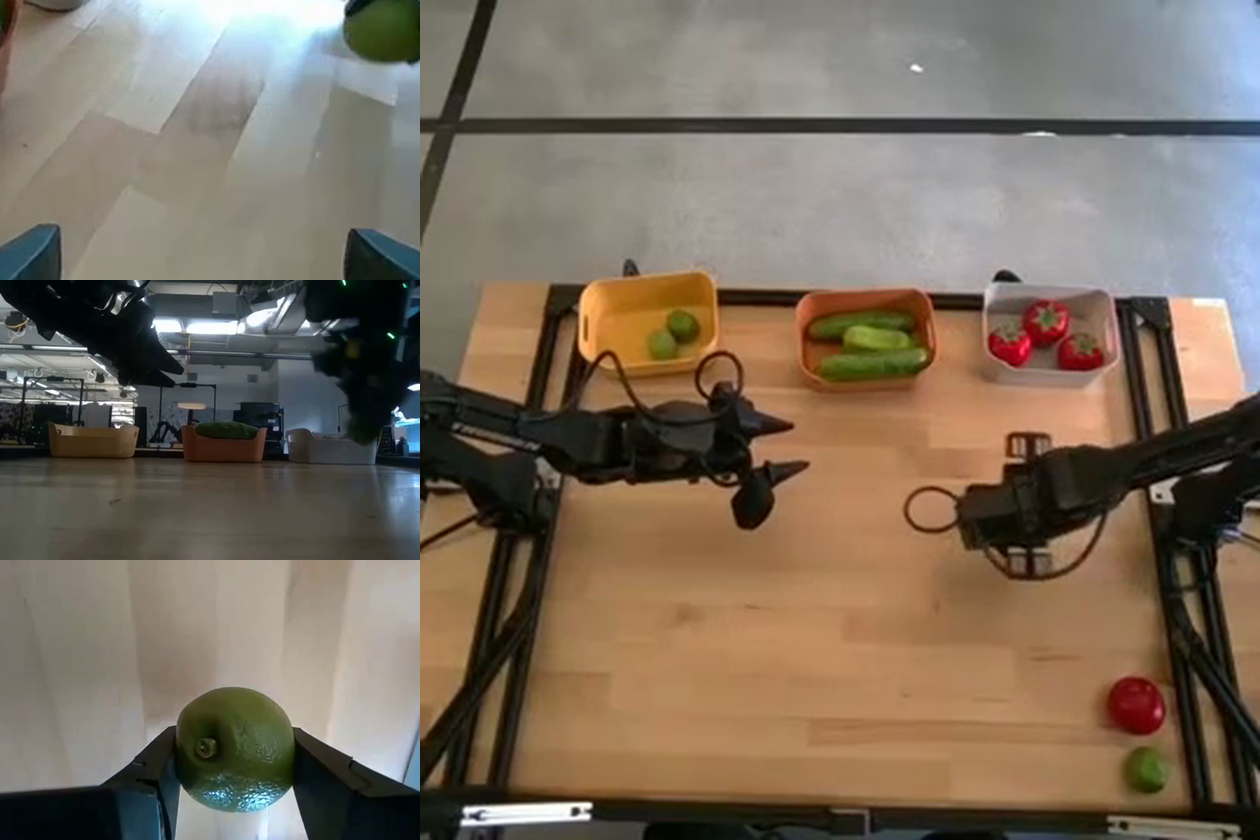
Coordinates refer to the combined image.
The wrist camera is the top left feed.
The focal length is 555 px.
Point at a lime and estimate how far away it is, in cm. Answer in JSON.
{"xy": [390, 23], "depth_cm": 34.5}
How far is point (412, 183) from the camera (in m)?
0.349
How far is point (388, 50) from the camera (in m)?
0.357
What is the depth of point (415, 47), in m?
0.349
